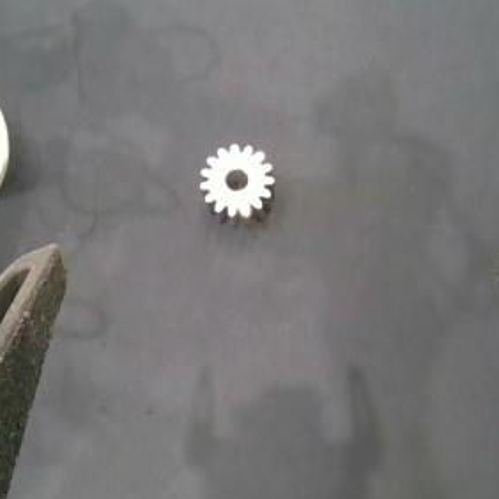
Side to side, the width of the small gear at pixel (x=237, y=184) is about 4.8 cm.
